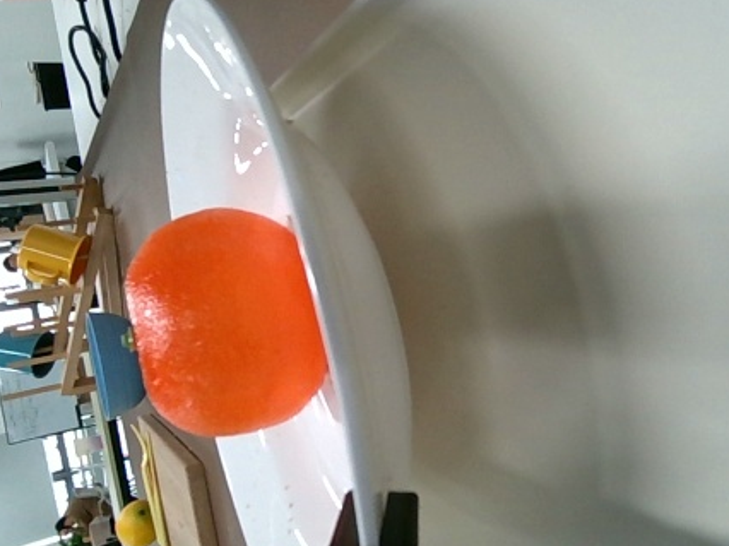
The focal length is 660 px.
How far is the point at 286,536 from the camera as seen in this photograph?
0.262 meters

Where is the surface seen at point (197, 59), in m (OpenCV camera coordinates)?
(-0.052, -0.067, 0.216)

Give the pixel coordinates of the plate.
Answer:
(365, 360)

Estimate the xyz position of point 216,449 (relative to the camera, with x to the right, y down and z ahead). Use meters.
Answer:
(-0.120, 0.145, 0.553)

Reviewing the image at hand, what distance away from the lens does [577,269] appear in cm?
13.8

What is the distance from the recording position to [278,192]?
0.745 feet

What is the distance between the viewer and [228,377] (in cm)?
18.8

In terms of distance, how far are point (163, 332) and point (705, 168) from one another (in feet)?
0.477

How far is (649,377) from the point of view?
12.3 cm

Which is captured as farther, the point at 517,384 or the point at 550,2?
the point at 517,384

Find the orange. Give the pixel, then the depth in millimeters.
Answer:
[223,320], 187 millimeters

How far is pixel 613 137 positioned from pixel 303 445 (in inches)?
6.92

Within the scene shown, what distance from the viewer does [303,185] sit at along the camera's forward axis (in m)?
0.132

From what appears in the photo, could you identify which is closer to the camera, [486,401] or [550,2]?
[550,2]

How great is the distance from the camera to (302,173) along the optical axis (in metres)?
0.134

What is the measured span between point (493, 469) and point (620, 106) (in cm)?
10.0

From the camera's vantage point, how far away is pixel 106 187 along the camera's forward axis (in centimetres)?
90.4

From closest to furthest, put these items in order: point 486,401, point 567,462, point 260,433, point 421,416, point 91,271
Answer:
point 567,462
point 486,401
point 421,416
point 260,433
point 91,271

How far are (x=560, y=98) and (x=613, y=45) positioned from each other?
0.67 inches
